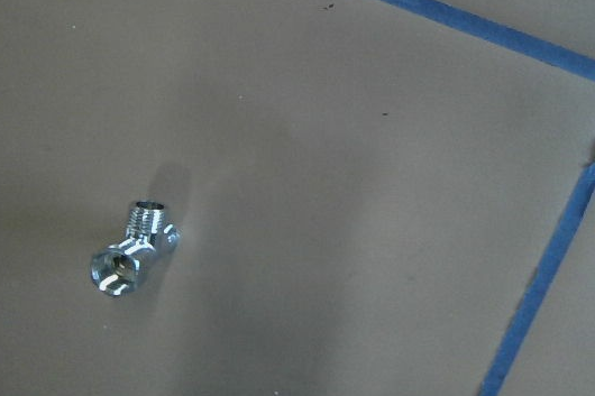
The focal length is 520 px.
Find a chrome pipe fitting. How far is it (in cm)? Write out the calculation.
Position in the image: (120, 267)
Opposite edges: (103, 291), (166, 211)
Apparent size = √((166 - 103)² + (291 - 211)²) = 102 px
Physical size ≈ 4.8 cm
Distance = focal length · physical size / apparent size = 520 · 4.8 / 102 = 24.5 cm
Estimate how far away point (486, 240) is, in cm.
27.8
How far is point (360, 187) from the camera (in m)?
0.284
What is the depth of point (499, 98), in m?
0.271
